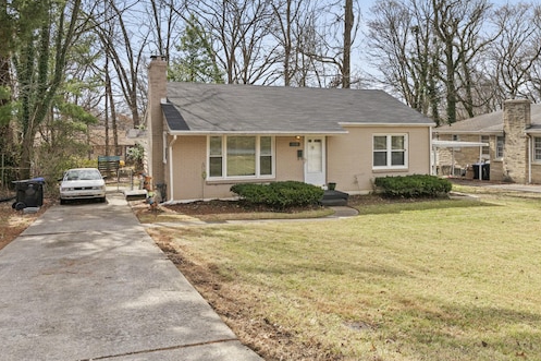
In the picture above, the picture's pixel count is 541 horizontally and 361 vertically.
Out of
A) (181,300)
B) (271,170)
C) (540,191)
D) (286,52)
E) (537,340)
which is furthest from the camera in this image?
(286,52)

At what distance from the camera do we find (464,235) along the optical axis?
10.8m

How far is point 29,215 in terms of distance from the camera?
14183mm

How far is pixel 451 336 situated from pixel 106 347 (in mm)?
3304

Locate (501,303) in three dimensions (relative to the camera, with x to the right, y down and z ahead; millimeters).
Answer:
(2943, 1568, 5695)

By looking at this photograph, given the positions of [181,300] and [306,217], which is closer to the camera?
[181,300]

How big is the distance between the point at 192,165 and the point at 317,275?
30.8 feet

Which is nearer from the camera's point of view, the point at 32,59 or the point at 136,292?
the point at 136,292

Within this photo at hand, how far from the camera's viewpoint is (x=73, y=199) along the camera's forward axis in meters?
17.0

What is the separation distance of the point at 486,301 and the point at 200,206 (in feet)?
34.5

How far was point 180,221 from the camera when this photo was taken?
41.0 ft

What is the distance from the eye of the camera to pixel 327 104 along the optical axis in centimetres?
1915

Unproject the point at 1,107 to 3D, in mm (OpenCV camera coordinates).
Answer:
(-11259, -3066, 19519)

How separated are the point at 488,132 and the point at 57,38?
22.4 metres

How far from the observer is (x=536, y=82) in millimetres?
37653

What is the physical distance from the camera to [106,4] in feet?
87.6

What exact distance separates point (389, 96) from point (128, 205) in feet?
40.7

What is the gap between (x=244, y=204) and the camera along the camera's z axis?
15321 millimetres

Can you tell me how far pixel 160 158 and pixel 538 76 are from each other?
35.1 m

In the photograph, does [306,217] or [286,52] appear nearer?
[306,217]

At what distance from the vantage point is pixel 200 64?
34358 millimetres

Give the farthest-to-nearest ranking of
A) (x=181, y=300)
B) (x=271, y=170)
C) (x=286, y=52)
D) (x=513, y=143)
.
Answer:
(x=286, y=52) > (x=513, y=143) > (x=271, y=170) > (x=181, y=300)

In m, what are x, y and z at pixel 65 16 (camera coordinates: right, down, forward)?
(-9.49, -7.59, 21.43)
